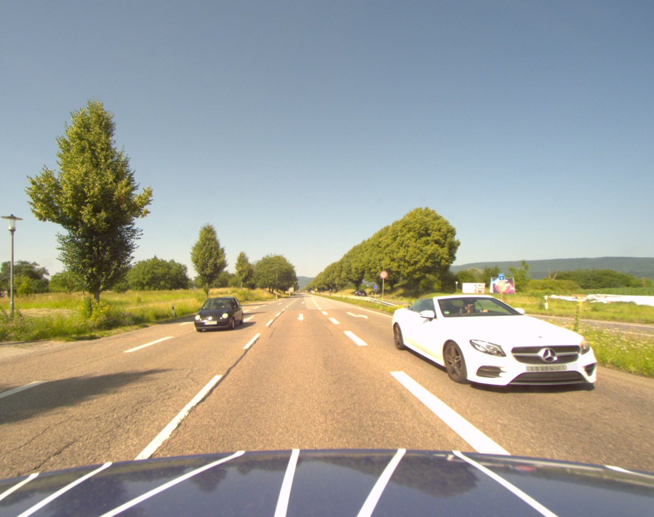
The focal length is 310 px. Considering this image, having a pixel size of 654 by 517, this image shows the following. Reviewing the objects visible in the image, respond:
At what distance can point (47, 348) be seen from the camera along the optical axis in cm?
967

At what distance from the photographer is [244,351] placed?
28.0 feet

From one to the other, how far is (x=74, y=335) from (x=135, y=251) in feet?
17.5

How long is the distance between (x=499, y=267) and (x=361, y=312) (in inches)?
2628

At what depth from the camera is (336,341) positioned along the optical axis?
9847 millimetres

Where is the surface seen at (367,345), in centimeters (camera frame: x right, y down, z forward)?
(119, 257, 914)

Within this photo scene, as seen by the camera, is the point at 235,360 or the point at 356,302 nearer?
the point at 235,360

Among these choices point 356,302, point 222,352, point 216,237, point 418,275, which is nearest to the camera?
point 222,352

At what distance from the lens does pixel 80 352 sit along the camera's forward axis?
8.86m

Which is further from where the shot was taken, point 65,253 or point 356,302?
point 356,302

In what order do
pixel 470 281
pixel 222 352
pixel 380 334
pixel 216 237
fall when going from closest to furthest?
1. pixel 222 352
2. pixel 380 334
3. pixel 216 237
4. pixel 470 281

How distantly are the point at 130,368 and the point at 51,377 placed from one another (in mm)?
1555

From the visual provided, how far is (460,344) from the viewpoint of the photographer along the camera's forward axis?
4987mm

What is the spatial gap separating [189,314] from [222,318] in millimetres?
16283

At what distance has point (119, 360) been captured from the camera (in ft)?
25.1

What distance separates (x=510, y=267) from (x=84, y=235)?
6570 centimetres

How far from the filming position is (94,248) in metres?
14.8

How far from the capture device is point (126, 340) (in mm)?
11390

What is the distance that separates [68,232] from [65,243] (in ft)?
1.96

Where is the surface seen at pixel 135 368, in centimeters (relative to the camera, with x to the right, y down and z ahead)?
(-451, 257, 675)

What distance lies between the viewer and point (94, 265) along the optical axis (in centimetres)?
1487

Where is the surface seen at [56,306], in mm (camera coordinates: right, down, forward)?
(-20512, 3604, 21671)

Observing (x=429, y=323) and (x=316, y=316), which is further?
(x=316, y=316)
